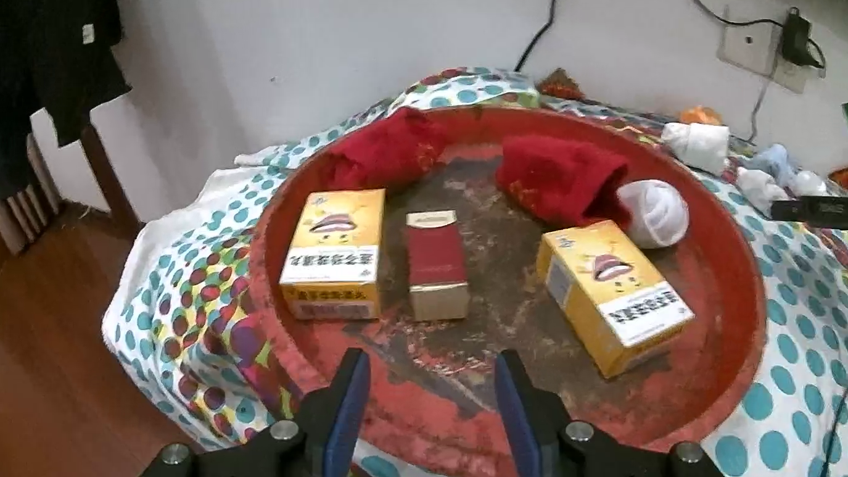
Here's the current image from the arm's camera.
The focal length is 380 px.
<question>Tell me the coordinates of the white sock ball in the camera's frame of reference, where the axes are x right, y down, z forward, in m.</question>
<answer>0.145, -0.028, 0.215</answer>
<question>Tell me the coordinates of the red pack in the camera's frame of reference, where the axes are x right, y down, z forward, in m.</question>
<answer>0.004, 0.004, 0.196</answer>
